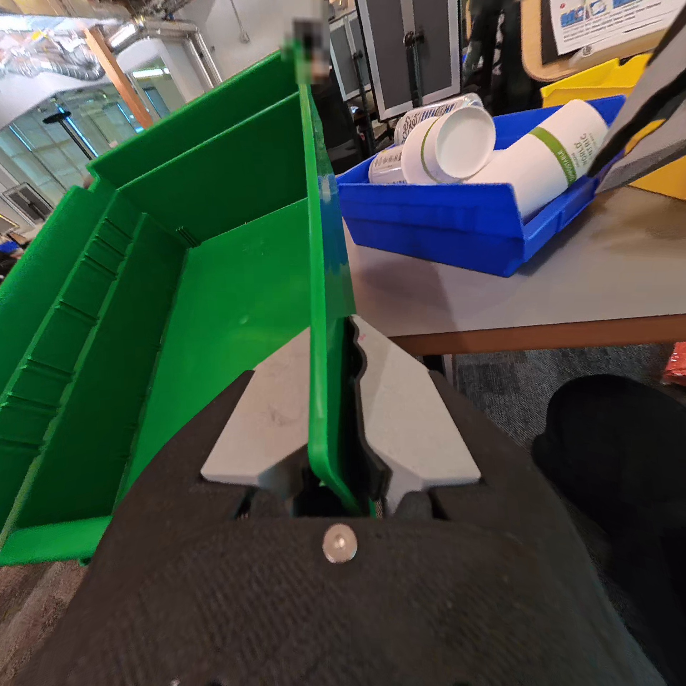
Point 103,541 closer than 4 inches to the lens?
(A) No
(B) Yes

(B)

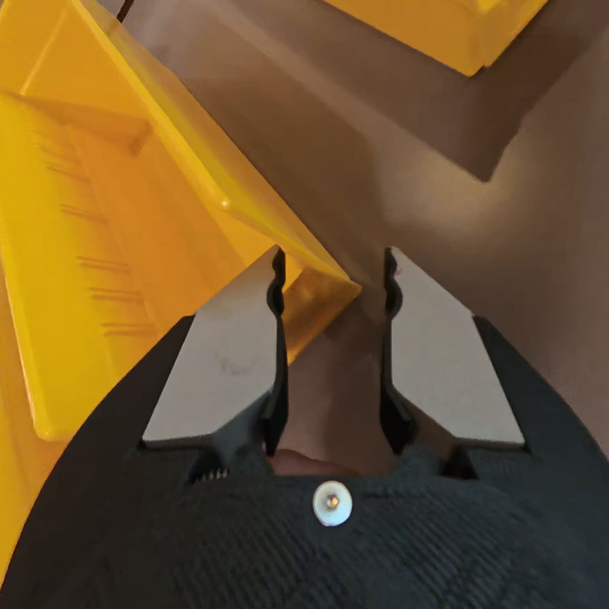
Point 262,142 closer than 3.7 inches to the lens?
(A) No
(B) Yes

(A)

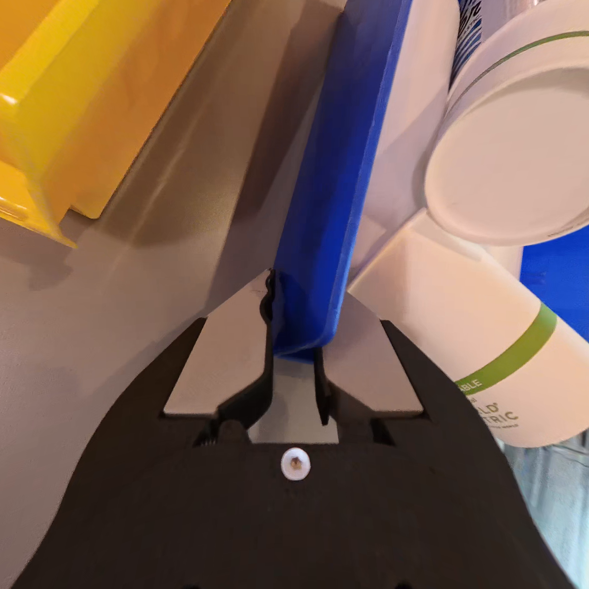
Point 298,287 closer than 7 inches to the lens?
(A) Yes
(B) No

(A)

